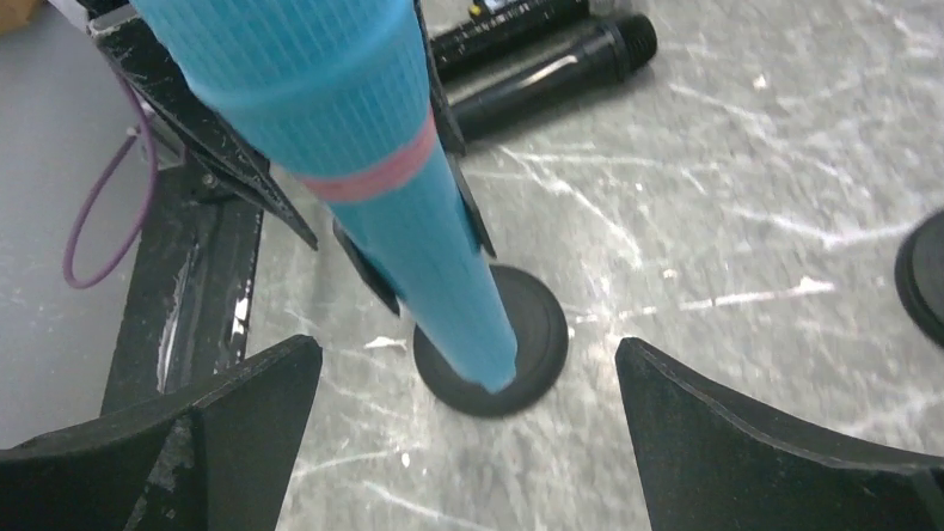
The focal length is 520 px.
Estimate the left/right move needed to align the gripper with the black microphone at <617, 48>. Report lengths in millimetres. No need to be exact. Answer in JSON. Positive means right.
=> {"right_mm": 109}
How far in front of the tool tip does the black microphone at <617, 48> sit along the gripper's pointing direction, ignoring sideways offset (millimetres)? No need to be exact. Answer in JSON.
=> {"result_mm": 319}
